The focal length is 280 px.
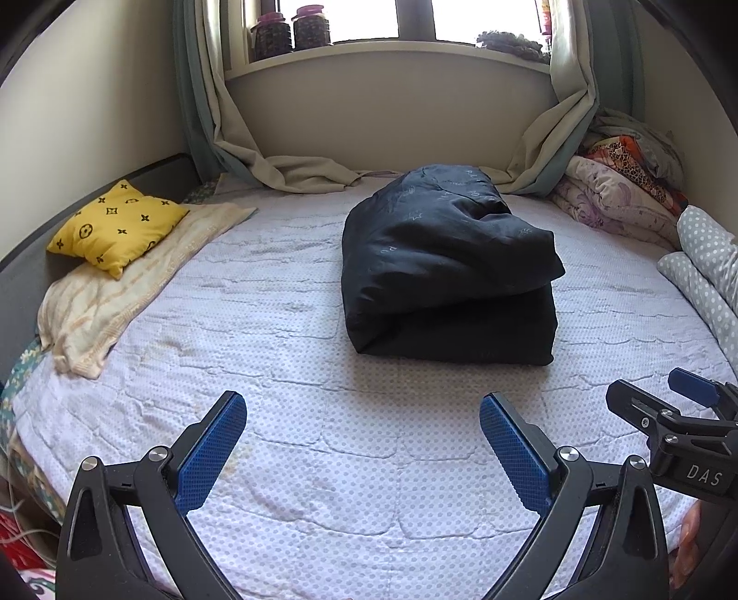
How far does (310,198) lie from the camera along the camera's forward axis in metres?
0.789

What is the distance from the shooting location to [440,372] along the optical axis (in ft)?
0.969

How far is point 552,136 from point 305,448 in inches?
42.44

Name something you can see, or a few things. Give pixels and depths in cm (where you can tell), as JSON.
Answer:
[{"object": "dotted grey duvet", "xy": [706, 267]}, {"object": "bed", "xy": [276, 323], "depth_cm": 37.9}, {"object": "yellow patterned pillow", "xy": [116, 228]}, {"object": "dark navy padded jacket", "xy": [442, 272], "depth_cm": 26.3}, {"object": "cream towel", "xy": [116, 295], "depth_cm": 41.8}]

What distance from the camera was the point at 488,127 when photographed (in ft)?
2.668

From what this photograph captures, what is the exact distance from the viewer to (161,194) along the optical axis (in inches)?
31.69

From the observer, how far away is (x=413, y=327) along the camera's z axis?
0.293m

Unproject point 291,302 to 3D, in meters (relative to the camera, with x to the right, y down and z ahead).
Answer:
(-0.103, -0.017, 0.418)

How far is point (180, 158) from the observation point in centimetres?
87.1

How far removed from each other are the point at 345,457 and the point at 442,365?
0.477 feet

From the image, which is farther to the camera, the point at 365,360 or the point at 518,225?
the point at 365,360

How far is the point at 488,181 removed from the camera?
368 mm

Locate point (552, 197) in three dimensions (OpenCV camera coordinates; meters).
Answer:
(0.675, -0.407, 0.767)

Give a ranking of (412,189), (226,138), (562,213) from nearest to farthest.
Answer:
1. (412,189)
2. (562,213)
3. (226,138)

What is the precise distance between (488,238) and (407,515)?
0.257 m

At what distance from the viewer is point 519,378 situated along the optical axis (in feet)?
0.897

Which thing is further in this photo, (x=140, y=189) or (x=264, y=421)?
(x=140, y=189)

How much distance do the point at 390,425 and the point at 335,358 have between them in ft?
0.342
